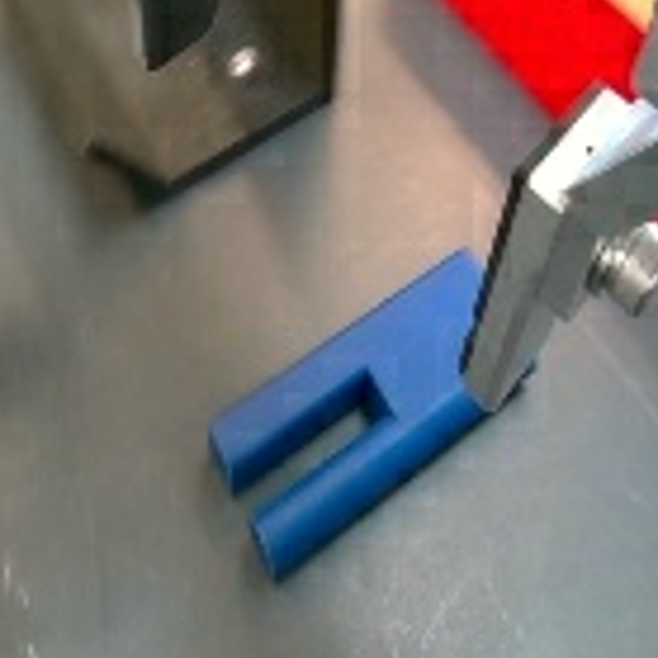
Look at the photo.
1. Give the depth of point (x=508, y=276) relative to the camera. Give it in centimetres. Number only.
11.8
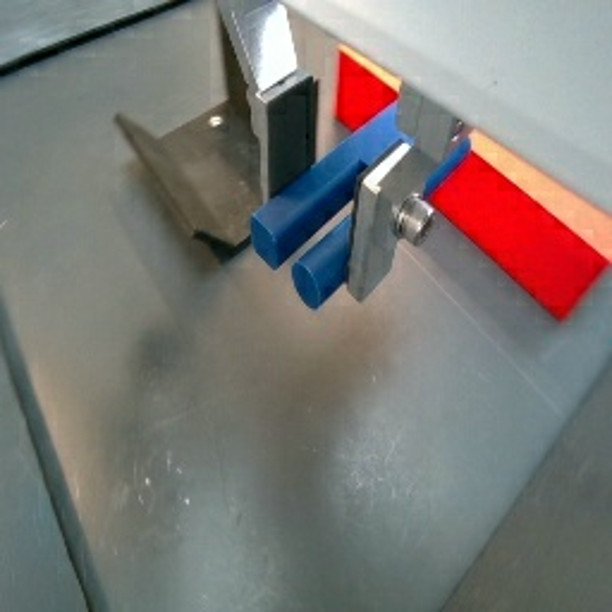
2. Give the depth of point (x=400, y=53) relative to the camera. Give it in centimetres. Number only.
7.5
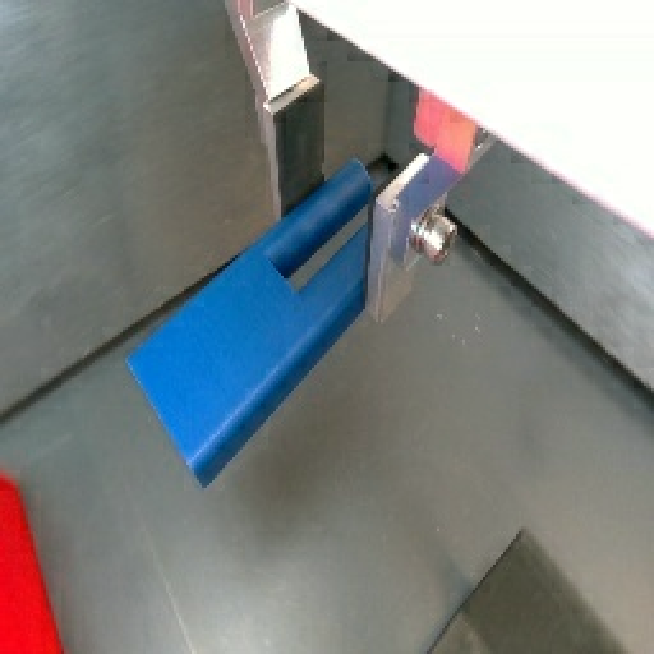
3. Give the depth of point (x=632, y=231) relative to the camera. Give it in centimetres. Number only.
23.0
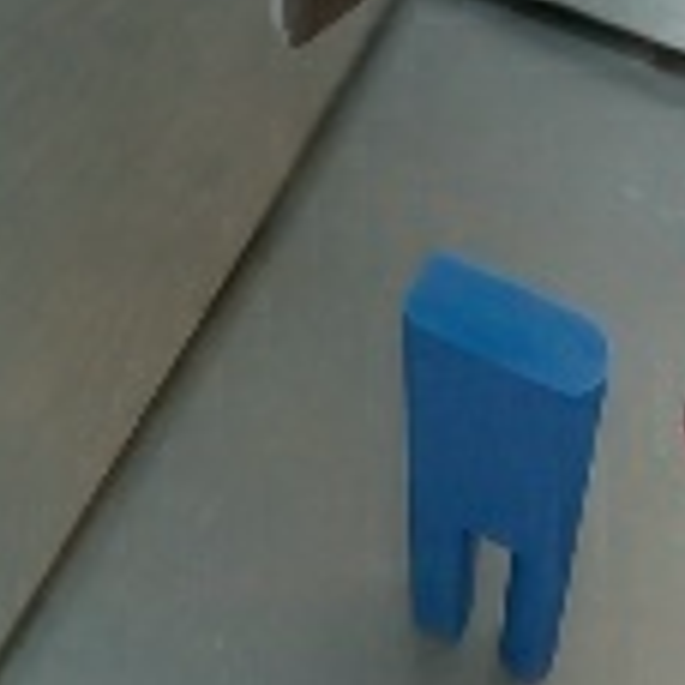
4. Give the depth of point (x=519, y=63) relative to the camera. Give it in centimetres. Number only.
36.5
